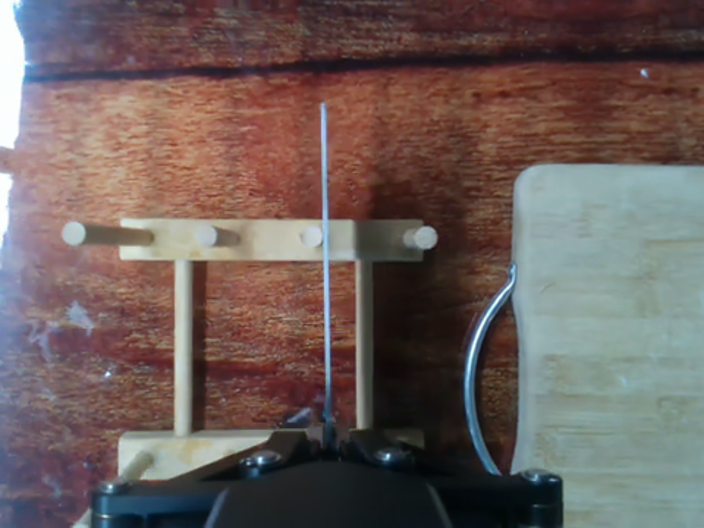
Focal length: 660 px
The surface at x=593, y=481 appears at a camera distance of 34.7 cm.
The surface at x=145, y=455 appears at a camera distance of 33.5 cm.
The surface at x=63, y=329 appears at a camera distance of 35.1 cm.
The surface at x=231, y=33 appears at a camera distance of 35.4 cm.
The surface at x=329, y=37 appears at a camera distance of 35.7 cm.
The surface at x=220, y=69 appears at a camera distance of 35.4 cm.
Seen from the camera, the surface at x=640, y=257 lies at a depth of 34.6 cm.
